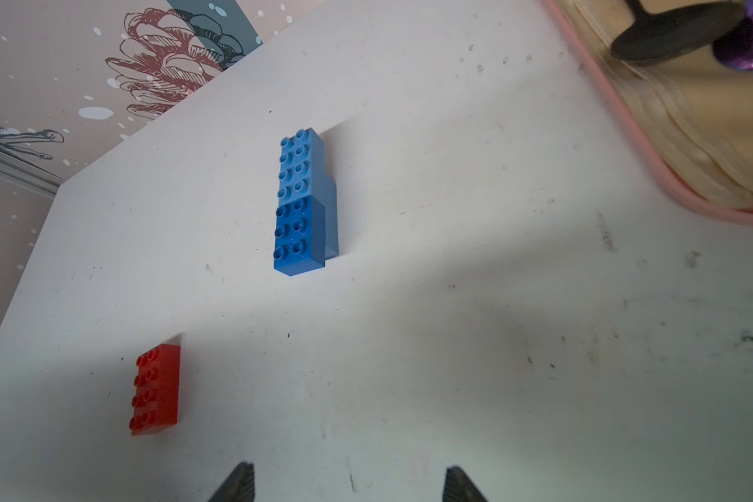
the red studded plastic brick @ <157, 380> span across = 3.7 cm
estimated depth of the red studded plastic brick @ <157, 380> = 26.0 cm
